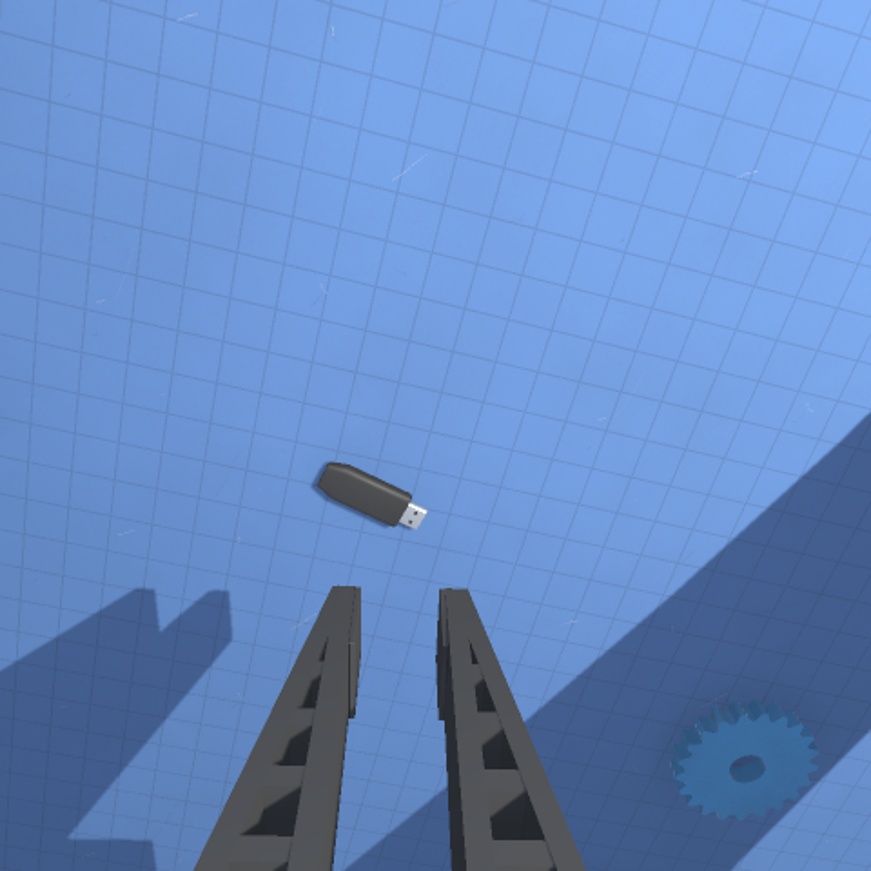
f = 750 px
What's the camera depth reading for the gear? Answer in m.
=> 0.282 meters
How far vertically does the gear sit from the gripper's forward line, in the gripper's own frame? Answer in m.
=> down: 0.123 meters
Does aligning the hand with the spot at [187, 398] involve moving right? Reply YES or NO.
=> NO
Identify whether the gear is left or right of the gripper in the image.
=> right
